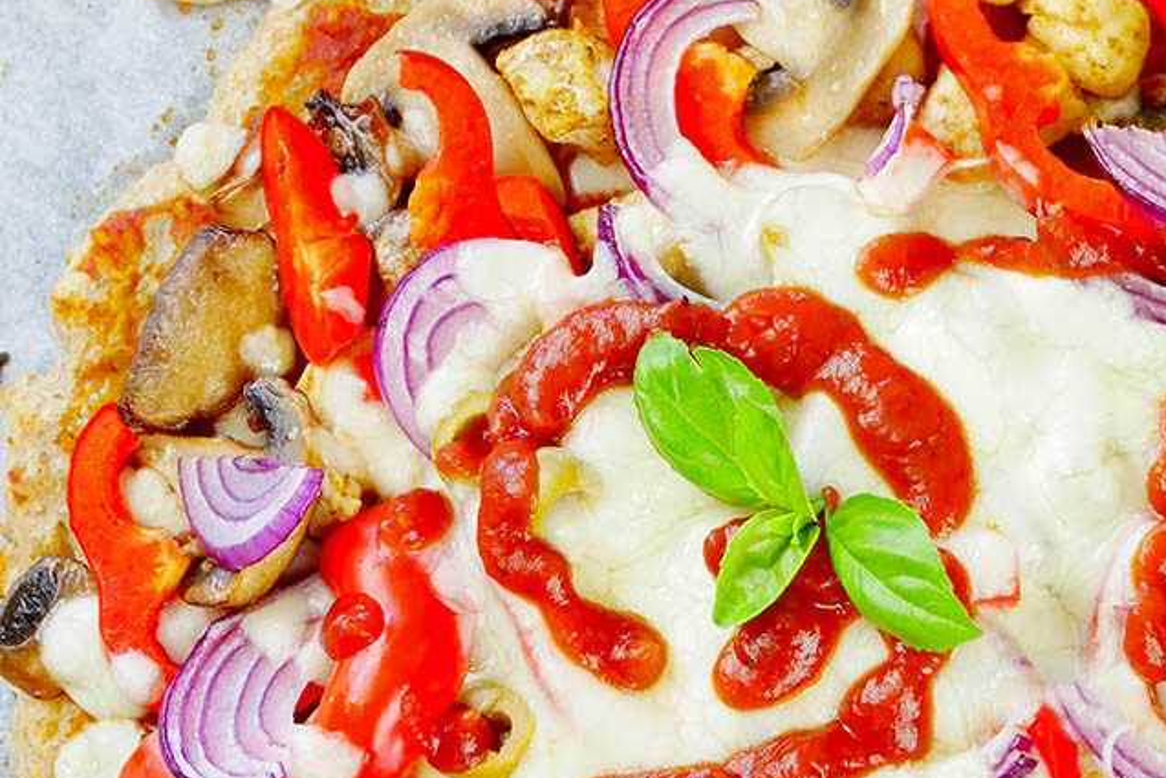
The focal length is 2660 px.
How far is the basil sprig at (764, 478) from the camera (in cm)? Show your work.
Opposite edges: (641, 350), (977, 637)
Real size ≈ 7.8 cm
Size in the image = √((977 − 641)² + (637 − 350)²) = 442 px
Depth = focal length × real size ÷ size in the image = 2660 × 7.8 ÷ 442 = 46.9 cm
